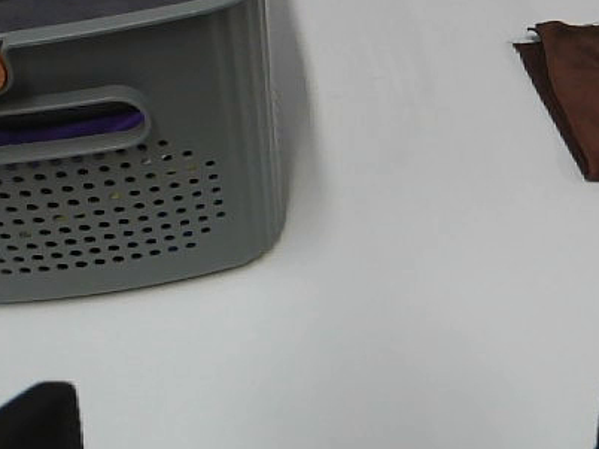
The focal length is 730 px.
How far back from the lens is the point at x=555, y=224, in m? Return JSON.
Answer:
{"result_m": 0.466}
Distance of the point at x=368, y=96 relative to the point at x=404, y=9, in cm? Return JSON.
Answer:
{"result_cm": 11.9}
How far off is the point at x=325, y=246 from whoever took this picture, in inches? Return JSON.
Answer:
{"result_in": 18.4}
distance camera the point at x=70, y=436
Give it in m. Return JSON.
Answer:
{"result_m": 0.118}
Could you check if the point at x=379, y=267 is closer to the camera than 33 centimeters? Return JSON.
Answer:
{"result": false}
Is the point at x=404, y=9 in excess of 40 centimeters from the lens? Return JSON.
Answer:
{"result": true}
